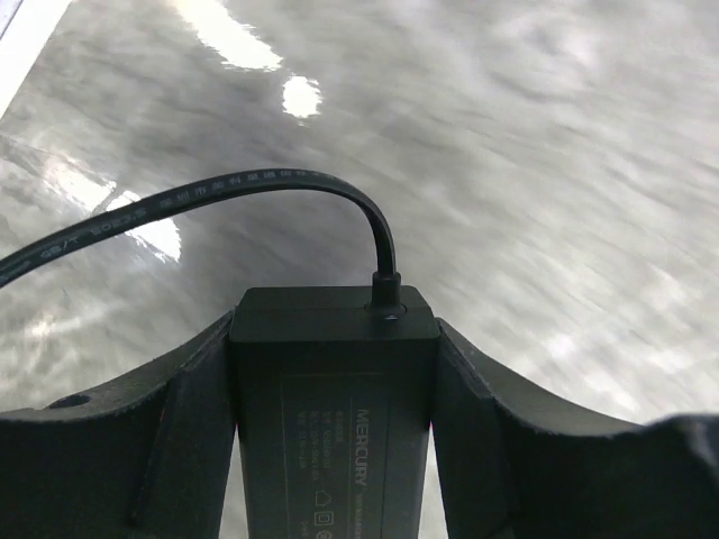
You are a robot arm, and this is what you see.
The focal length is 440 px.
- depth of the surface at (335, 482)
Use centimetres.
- About 13.1 centimetres from the camera.
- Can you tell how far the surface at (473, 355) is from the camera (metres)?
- Somewhere near 0.106 metres.
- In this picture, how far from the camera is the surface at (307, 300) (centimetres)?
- The surface at (307, 300) sits about 13.4 centimetres away.
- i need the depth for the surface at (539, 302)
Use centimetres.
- Estimated at 21.4 centimetres.
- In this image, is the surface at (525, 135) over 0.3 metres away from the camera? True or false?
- false
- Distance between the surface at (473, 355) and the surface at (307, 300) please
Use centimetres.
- The distance is about 5.3 centimetres.
